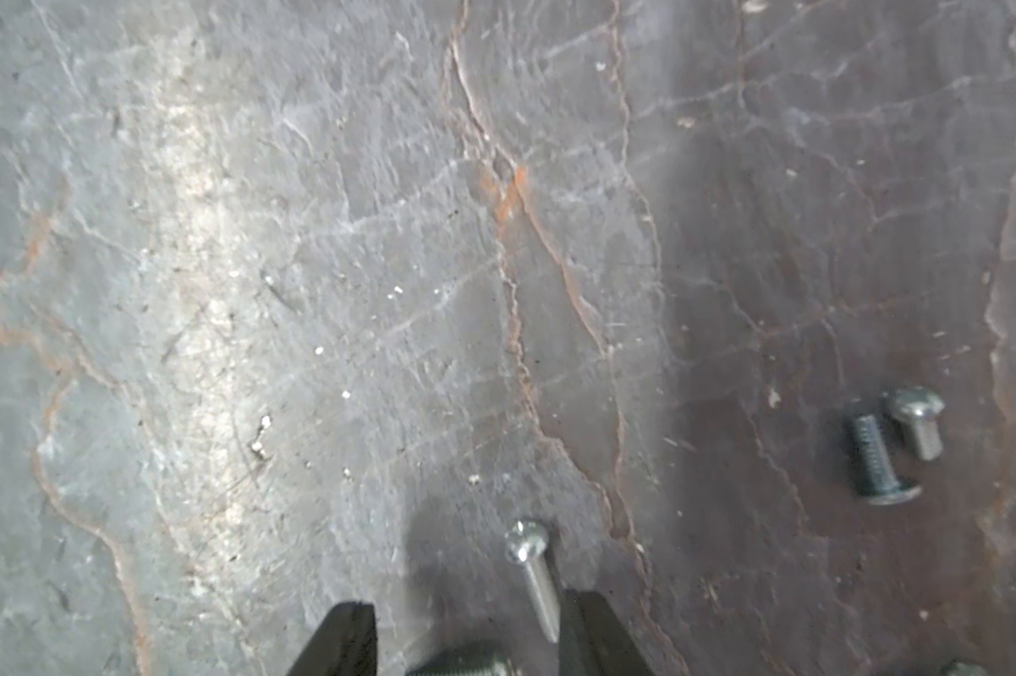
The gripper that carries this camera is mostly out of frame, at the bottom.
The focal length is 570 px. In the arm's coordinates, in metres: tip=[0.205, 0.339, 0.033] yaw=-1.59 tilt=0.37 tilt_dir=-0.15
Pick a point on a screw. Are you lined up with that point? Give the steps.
Screw: pixel (528, 536)
Going straight down, the gripper lands at: (467, 572)
Gap right in the picture ≈ 0.013 m
Gap up in the picture ≈ 0.007 m
Picture right, in the arm's axes = (cos(yaw), sin(yaw)) = (cos(-1.59), sin(-1.59)) = (-0.019, -1.000)
Picture up, in the arm's axes = (-sin(yaw), cos(yaw)) = (1.000, -0.019)
Move = gap right · picture right + gap up · picture up = 0.013 · (-0.019, -1.000) + 0.007 · (1.000, -0.019) = (0.007, -0.013) m
Target = tip + move = (0.205, 0.339) + (0.007, -0.013) = (0.212, 0.326) m
Distance to move = √(0.007² + (-0.013)²) = 0.015 m
Lined up (within 0.02 m)? 0.015 < 0.02, so yes
